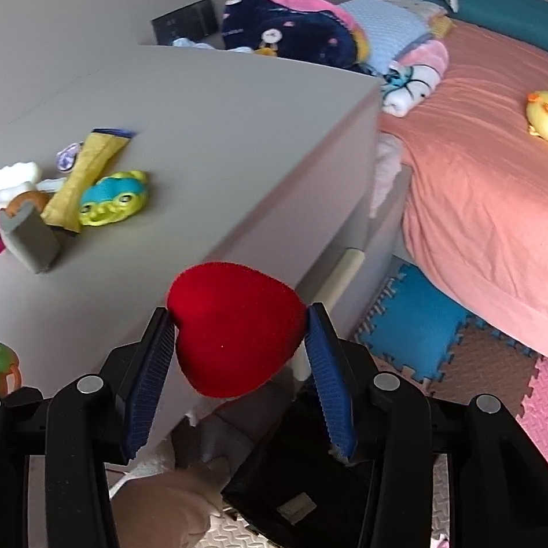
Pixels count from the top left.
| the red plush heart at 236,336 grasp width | 0.04 m |
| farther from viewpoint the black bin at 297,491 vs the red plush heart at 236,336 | the black bin |
